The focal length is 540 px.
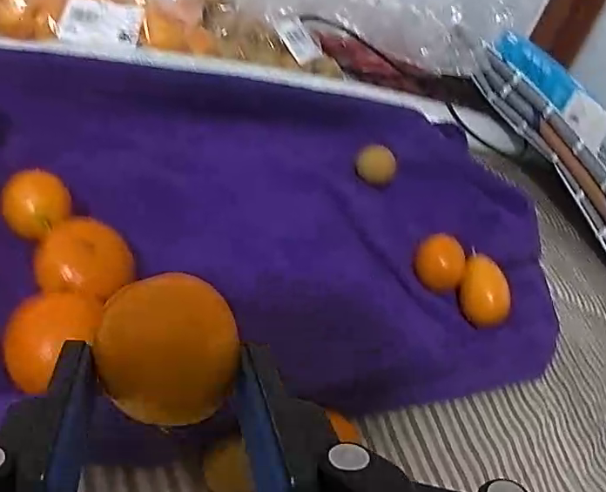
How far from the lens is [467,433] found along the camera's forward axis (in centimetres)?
26.8

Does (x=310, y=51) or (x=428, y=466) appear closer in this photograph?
(x=428, y=466)

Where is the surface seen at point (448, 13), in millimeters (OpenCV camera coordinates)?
(155, -221, 481)

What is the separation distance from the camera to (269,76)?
348mm

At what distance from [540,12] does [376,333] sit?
65.0 cm

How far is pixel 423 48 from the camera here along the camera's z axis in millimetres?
443

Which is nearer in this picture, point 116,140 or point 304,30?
point 116,140

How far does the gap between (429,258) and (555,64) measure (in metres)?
0.397

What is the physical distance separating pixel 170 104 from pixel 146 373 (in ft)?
0.790

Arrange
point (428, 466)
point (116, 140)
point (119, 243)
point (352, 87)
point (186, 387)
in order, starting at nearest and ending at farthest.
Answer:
1. point (186, 387)
2. point (119, 243)
3. point (428, 466)
4. point (116, 140)
5. point (352, 87)

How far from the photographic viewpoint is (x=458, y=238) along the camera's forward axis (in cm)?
33.3

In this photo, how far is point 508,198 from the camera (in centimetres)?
34.9

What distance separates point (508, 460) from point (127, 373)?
9.55 inches

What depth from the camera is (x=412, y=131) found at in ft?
1.279

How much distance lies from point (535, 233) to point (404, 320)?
118 mm

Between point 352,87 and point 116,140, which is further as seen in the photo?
point 352,87

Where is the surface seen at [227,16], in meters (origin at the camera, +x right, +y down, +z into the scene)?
(-0.053, -0.180, 0.392)

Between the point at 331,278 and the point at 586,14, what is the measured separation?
0.653 m

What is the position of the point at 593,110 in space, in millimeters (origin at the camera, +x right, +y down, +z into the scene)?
(329, -138, 514)

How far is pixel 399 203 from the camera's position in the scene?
35.4cm

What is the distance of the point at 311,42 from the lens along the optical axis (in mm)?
420

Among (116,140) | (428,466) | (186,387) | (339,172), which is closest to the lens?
(186,387)

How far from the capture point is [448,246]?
1.023 ft
